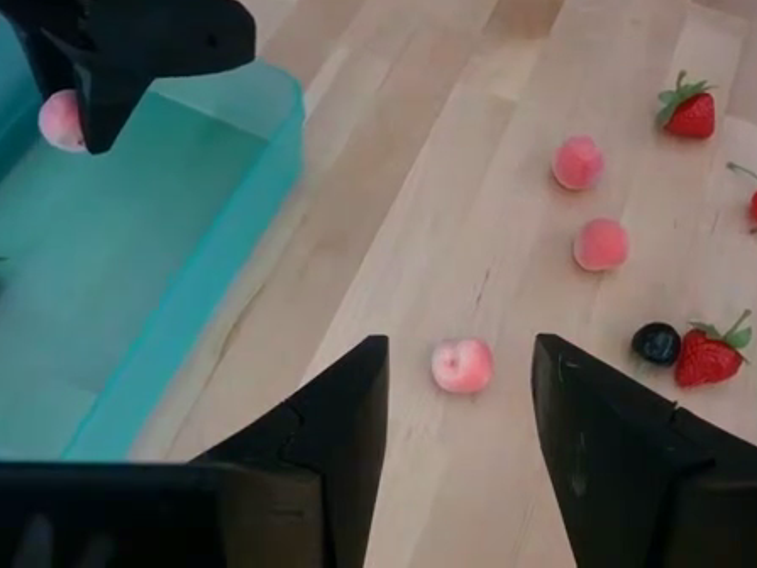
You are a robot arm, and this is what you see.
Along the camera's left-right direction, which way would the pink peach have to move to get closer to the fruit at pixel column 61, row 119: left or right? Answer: left
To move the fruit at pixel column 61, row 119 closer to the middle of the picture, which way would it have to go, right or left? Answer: right
